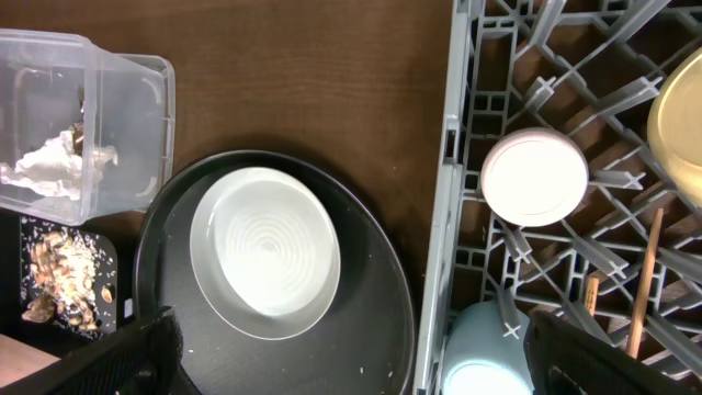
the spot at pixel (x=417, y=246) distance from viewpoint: 344 mm
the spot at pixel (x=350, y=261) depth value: 365 mm
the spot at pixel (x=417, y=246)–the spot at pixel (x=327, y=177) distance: 110 mm
